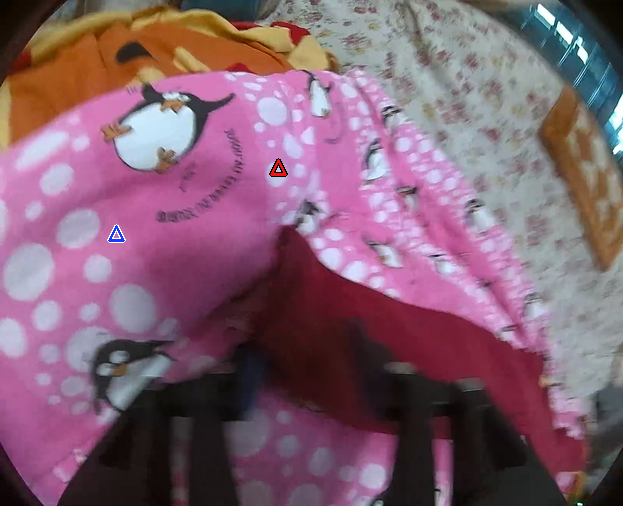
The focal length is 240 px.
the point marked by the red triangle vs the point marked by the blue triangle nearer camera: The point marked by the blue triangle
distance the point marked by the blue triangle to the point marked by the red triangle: 0.087 meters
